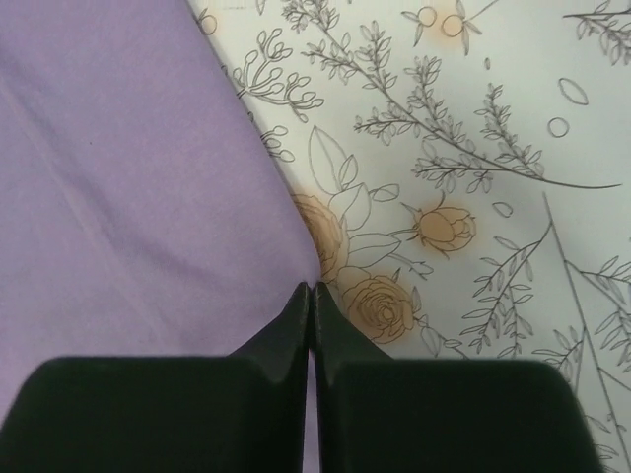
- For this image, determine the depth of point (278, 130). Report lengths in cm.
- 14.6 cm
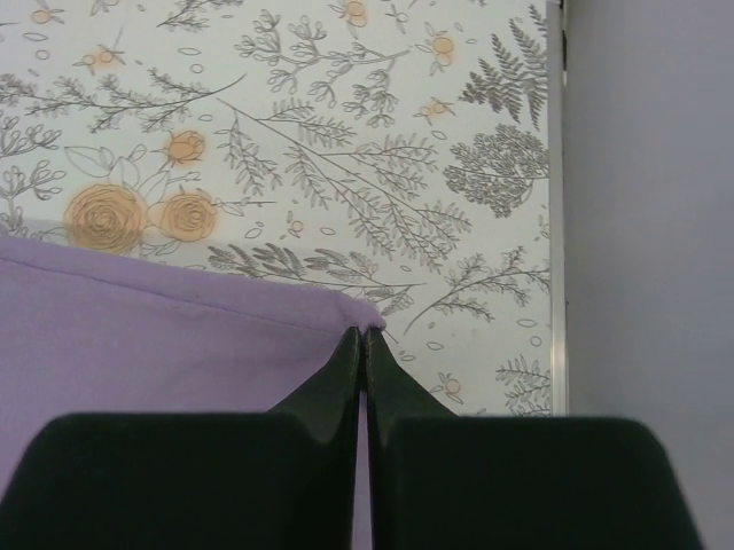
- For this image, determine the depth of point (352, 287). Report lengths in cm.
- 24.2 cm
